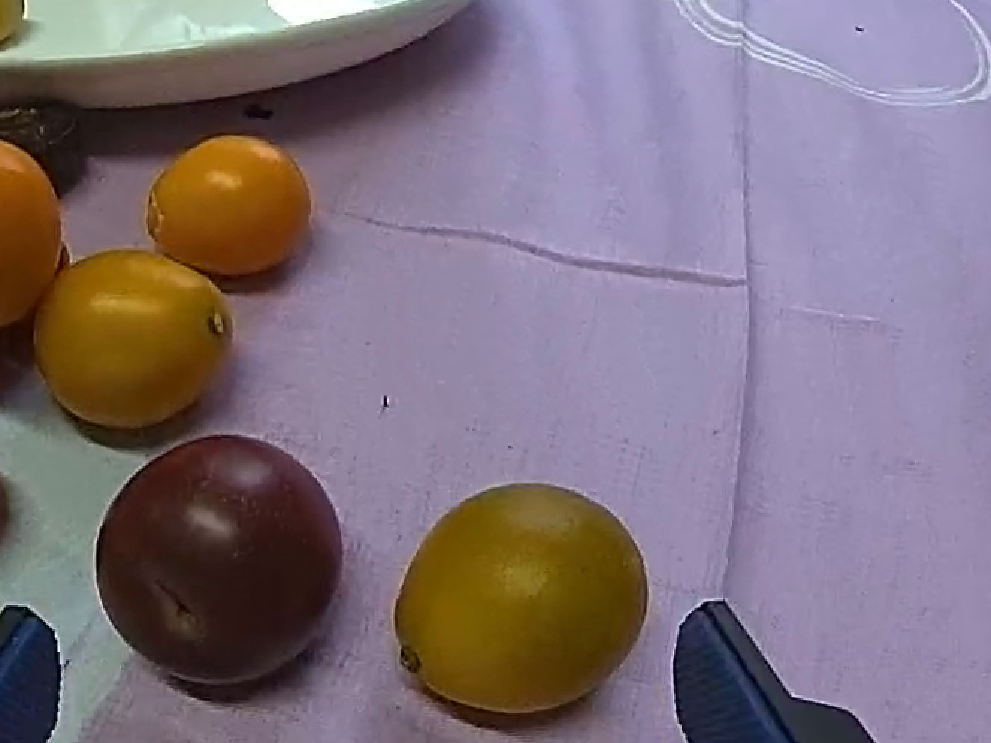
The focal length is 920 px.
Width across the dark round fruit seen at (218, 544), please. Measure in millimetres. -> 39 mm
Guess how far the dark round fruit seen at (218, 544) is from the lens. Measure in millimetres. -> 138 mm
